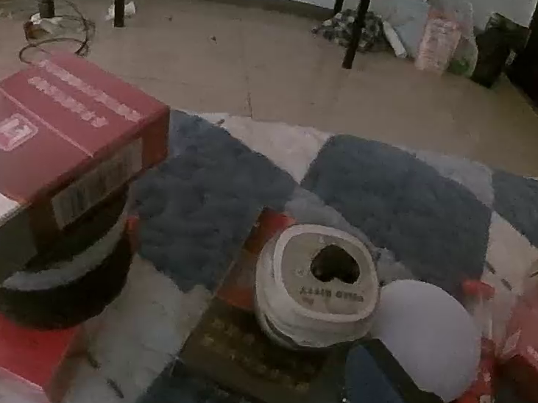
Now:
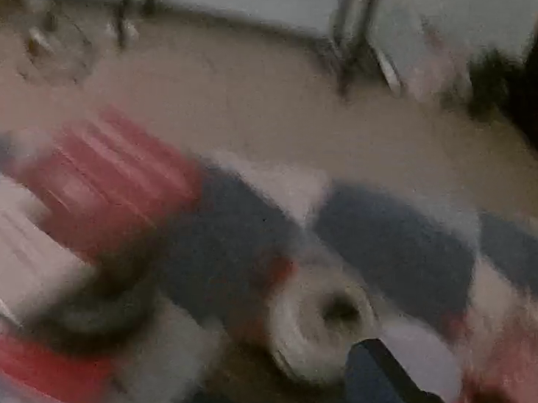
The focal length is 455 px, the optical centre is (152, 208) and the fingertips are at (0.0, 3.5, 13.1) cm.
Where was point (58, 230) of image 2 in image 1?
out of view
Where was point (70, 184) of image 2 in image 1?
[9, 125]
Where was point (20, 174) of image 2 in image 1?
out of view
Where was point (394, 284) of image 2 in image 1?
[401, 243]
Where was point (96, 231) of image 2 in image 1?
[33, 171]
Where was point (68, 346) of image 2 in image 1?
[34, 317]
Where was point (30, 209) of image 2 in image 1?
out of view
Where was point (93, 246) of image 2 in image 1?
[30, 188]
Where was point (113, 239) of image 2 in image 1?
[52, 178]
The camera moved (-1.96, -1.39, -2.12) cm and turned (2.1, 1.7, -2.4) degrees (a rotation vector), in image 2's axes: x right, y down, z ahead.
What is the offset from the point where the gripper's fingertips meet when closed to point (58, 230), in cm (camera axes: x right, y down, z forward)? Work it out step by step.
In image 1: out of view, so can't triangulate
Estimated depth ≈ 14.8 cm
Right of the camera = (x - centre x) × depth / focal length = (58 - 152) × 14.8 / 455 = -3.1 cm
Down from the camera = (y - centre y) × depth / focal length = (230 - 208) × 14.8 / 455 = 0.7 cm
From the fingertips = (right, down, depth) - fingertips = (-3.1, 0.7, 14.8) - (0.0, 3.5, 13.1) = (-3.1, -2.8, 1.7) cm
Would the fingertips close on that exact spot? no
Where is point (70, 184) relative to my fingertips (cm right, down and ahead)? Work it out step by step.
In image 1: (9, 125)
Lens distortion: small
Corrected for the turn = (9, 125) rotated by (-2.1, -1.7, 2.4) degrees = (-2, 135)
Parallax in x = -2 - 70 = -72 px
Pixels from centre = -2 - 152 = -154 px
Depth = (focal length × move right - pixels from centre × move ahead) / parallax = (455 × (-1.96) - (-154) × (-2.12)) / (-72) = (-891.8 - 326.48) / (-72) = -1218.28 / (-72) = 16.9 cm
Right of the camera = (x - centre x) × depth / focal length = (70 - 152) × 16.9 / 455 = -3.0 cm
Down from the camera = (y - centre y) × depth / focal length = (184 - 208) × 16.9 / 455 = -0.9 cm
From the fingertips = (right, down, depth) - fingertips = (-3.0, -0.9, 16.9) - (0.0, 3.5, 13.1) = (-3.0, -4.4, 3.8) cm
Would the fingertips close on that exact spot? no
